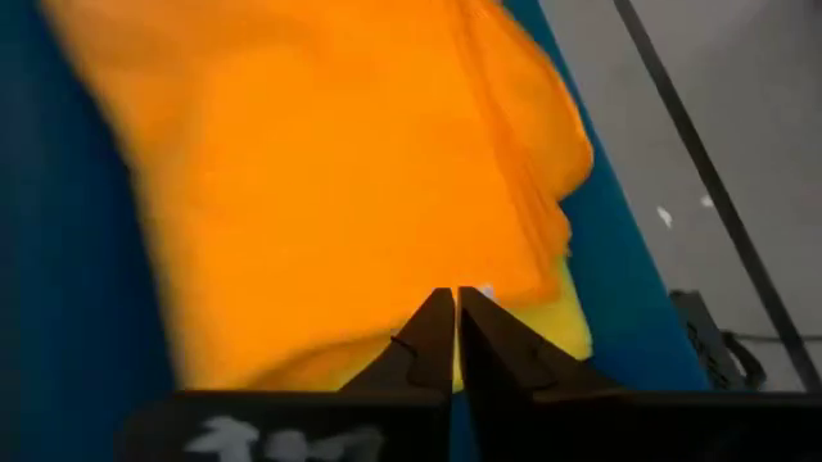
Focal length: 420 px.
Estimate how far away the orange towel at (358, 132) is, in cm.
16.1
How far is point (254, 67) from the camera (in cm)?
16.5
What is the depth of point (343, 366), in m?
0.148
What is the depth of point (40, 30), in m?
0.140
